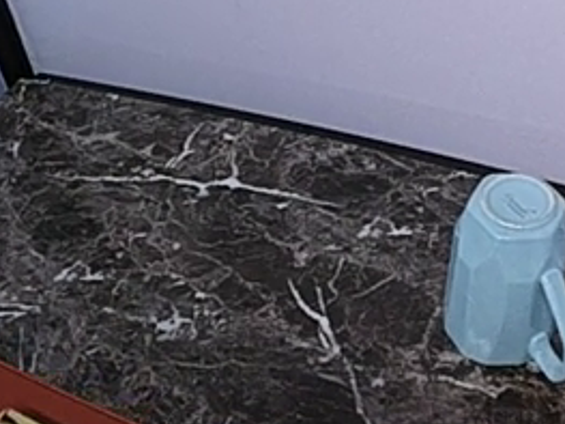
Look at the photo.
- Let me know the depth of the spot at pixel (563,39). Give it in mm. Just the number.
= 540
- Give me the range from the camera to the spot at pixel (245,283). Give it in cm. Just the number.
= 56.3
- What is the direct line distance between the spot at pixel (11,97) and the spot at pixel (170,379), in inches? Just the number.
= 18.7
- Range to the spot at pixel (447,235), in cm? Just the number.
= 57.4
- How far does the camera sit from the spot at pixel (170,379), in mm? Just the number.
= 503
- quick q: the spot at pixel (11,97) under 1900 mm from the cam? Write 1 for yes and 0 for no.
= 1
